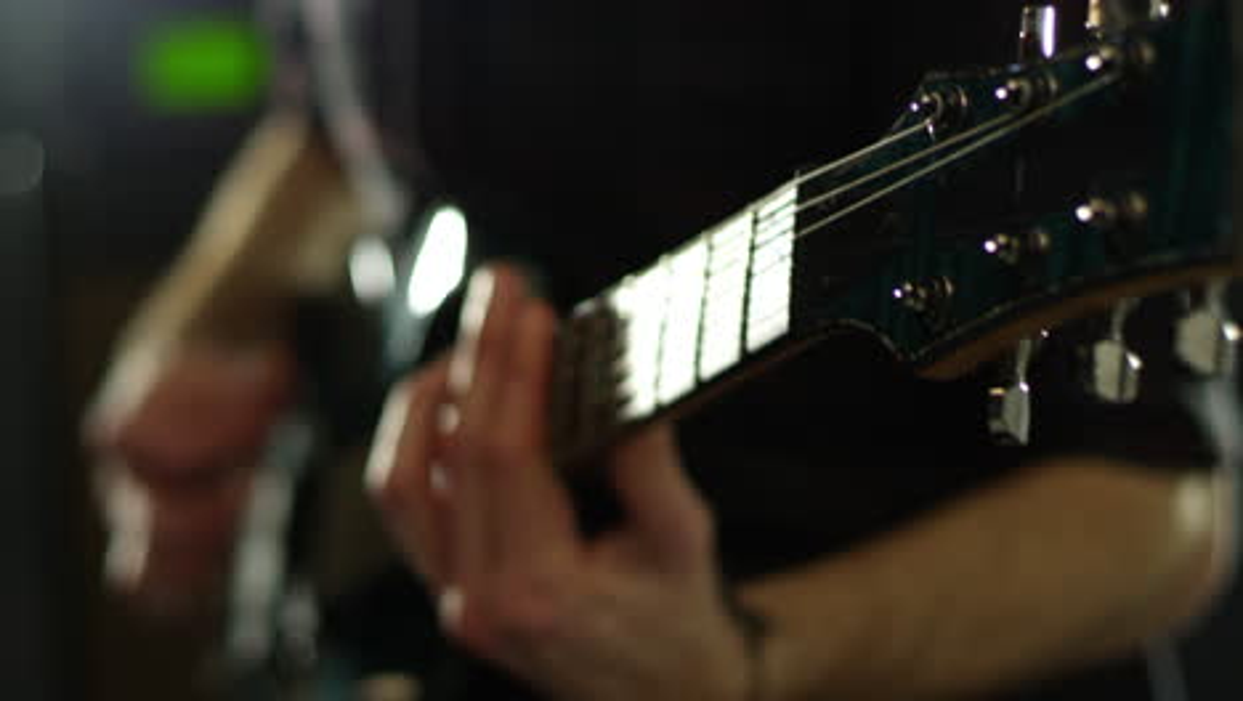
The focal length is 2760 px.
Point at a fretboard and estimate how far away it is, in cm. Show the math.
Position in the image: (675, 327)
Opposite edges: (553, 428), (798, 197)
Span in the image = sqrt((798 - 553)^2 + (428 - 197)^2) = 337 px
True span ≈ 11.8 cm
Distance from the camera = focal length * true span / span in the image = 2760 * 11.8 / 337 = 96.6 cm
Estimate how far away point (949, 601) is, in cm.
108.5
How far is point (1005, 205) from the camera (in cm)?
81.2
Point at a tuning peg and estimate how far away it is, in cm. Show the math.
Position in the image: (1013, 394)
Opposite edges: (1002, 444), (1026, 338)
Span in the image = sqrt((1026 - 1002)^2 + (444 - 338)^2) = 109 px
True span ≈ 3.3 cm
Distance from the camera = focal length * true span / span in the image = 2760 * 3.3 / 109 = 83.6 cm
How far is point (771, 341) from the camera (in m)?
0.90
